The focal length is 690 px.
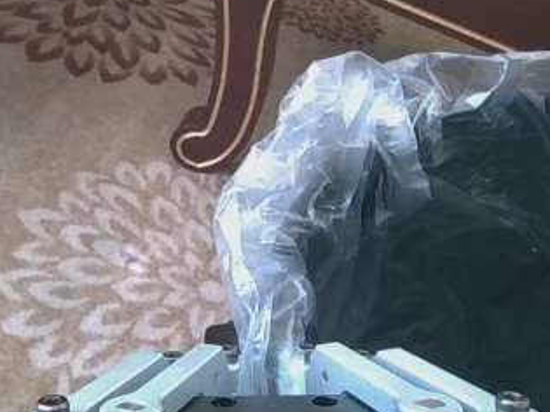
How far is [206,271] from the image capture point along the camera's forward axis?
78.7 cm

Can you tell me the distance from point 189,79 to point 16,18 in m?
0.281

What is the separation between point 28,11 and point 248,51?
17.69 inches

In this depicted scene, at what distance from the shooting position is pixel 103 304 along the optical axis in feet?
2.310

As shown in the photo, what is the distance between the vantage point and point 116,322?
27.32 inches

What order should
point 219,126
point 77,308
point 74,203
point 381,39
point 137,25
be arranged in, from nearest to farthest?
1. point 77,308
2. point 74,203
3. point 219,126
4. point 137,25
5. point 381,39

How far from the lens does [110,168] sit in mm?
853

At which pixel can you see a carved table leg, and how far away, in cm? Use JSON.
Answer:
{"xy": [247, 13], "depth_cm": 76.9}

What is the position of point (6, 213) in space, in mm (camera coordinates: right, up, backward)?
(-298, -9, -741)

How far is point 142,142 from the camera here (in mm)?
912

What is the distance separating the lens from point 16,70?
0.928 meters

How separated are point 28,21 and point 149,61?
0.194 metres

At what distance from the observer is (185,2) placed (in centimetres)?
124.7

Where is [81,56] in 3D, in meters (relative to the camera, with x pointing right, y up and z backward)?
(-0.292, 0.224, -1.007)

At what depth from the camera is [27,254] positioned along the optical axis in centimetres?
71.4

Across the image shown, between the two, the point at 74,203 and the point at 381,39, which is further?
the point at 381,39

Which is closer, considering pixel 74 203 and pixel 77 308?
pixel 77 308

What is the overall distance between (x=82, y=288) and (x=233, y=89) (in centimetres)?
29.9
